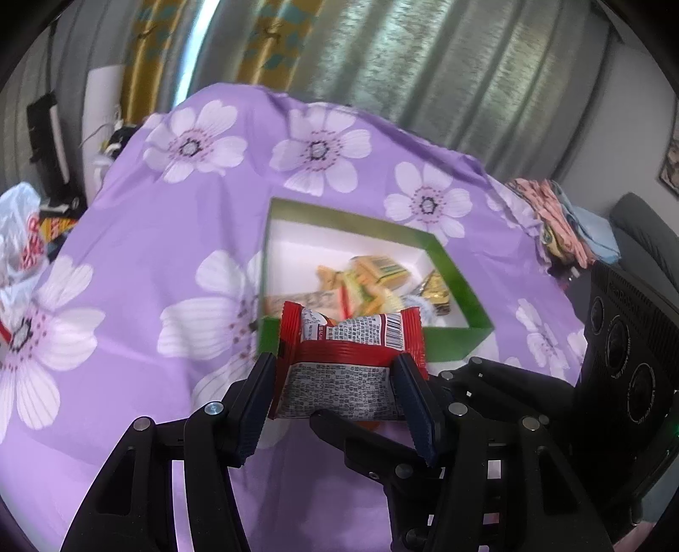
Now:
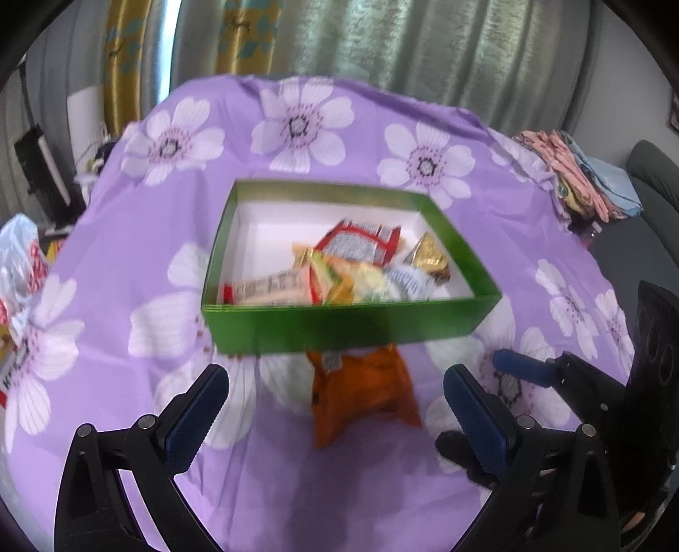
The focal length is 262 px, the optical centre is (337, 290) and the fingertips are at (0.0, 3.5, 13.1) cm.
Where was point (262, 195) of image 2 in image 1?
[290, 215]
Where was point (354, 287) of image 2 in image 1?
[382, 306]
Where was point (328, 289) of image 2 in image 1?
[358, 306]
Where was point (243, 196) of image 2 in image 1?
[276, 213]
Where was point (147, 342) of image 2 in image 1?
[181, 342]
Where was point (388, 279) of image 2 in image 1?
[405, 305]
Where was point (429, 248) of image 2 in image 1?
[436, 283]
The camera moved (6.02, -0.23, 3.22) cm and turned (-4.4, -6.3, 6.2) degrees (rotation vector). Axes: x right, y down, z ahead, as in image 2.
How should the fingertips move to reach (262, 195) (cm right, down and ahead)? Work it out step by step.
Match in image 1: (290, 215)
Lens distortion: too large to triangulate
Estimated depth: about 30.7 cm
Right of the camera: about -9.5 cm
Down from the camera: about -12.0 cm
Offset = (right, down, depth) - fingertips = (-9.5, -12.0, 30.7) - (0.0, 3.5, 13.1) = (-9.5, -15.5, 17.6) cm
Would closing now pinch that exact spot? no
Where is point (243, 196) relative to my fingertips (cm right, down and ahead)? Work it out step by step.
Match in image 1: (276, 213)
Lens distortion: too large to triangulate
Estimated depth: about 30.1 cm
Right of the camera: about -11.8 cm
Down from the camera: about -11.9 cm
Offset = (right, down, depth) - fingertips = (-11.8, -11.9, 30.1) - (0.0, 3.5, 13.1) = (-11.8, -15.4, 17.0) cm
Would closing now pinch that exact spot? no
